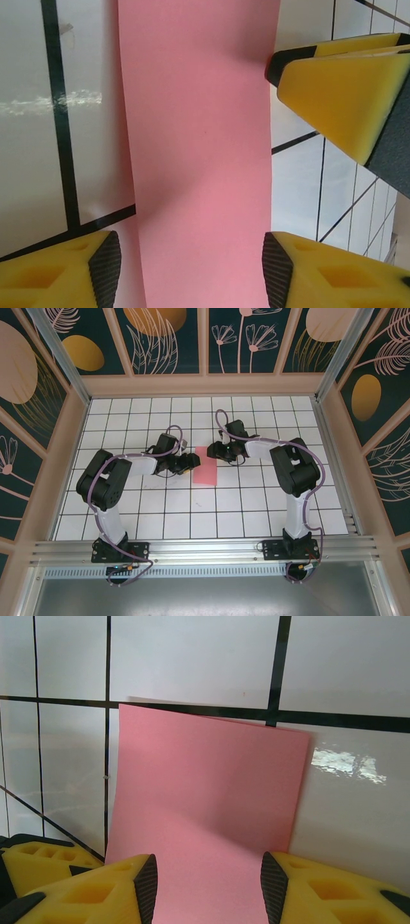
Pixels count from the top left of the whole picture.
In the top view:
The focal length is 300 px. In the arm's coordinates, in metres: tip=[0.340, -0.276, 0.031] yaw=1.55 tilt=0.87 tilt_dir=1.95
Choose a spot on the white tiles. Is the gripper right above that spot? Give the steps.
White tiles: at (15, 104)
Going straight down, the gripper lands at: (146, 223)
Gap right in the picture ≈ -0.040 m
Gap up in the picture ≈ 0.045 m
Picture right, in the arm's axes = (cos(yaw), sin(yaw)) = (cos(1.55), sin(1.55)) = (0.021, 1.000)
Picture up, in the arm's axes = (-sin(yaw), cos(yaw)) = (-1.000, 0.021)
Move = gap right · picture right + gap up · picture up = -0.040 · (0.021, 1.000) + 0.045 · (-1.000, 0.021) = (-0.046, -0.039) m
Target = tip + move = (0.340, -0.276) + (-0.046, -0.039) = (0.294, -0.315) m
Length of the move = √((-0.046)² + (-0.039)²) = 0.060 m
Lined up (within 0.02 m)? 0.060 ≥ 0.02, so no
